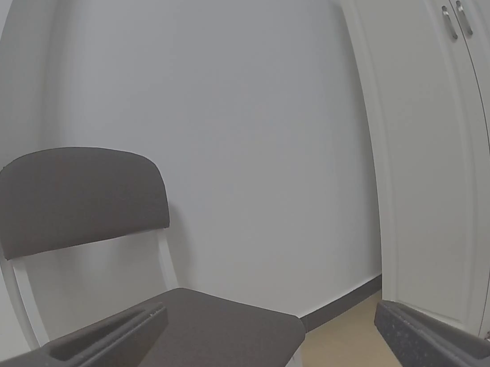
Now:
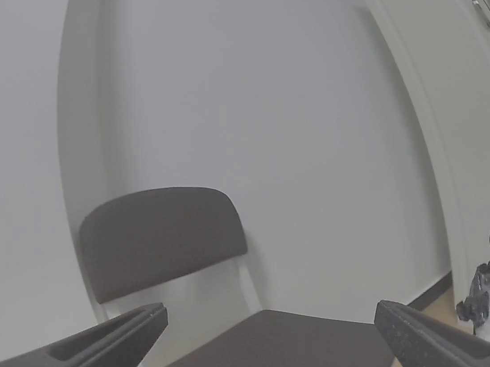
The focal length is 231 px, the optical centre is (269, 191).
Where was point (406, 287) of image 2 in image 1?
[332, 286]
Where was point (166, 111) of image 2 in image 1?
[110, 70]
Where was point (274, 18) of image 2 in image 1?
out of view
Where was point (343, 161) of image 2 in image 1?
[285, 149]
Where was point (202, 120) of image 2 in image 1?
[145, 85]
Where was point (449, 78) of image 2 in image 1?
[403, 84]
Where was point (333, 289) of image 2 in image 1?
[258, 276]
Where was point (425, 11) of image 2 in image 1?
[392, 16]
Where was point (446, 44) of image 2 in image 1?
[406, 50]
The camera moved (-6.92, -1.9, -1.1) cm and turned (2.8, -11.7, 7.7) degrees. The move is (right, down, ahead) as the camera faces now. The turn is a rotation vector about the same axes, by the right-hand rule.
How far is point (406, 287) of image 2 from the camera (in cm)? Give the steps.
In image 1: (332, 286)
Lens distortion: too large to triangulate
Depth by eye ≈ 89.9 cm
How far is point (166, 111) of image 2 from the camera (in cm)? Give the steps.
In image 1: (110, 70)
Lens distortion: too large to triangulate
Depth by eye ≈ 69.5 cm
